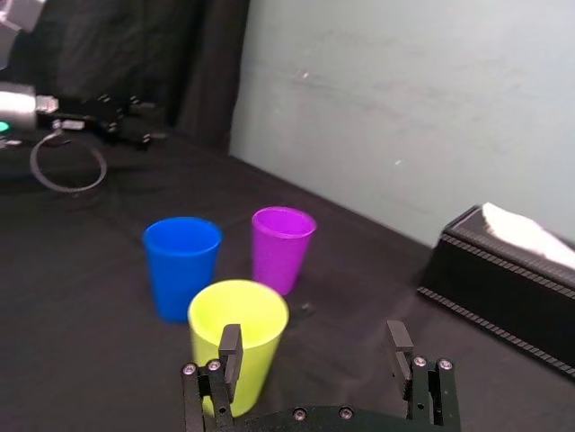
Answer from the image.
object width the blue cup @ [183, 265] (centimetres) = 5.4
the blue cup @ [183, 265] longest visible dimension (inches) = 3.8
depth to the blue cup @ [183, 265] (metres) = 0.285
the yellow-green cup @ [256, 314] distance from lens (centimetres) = 26.6
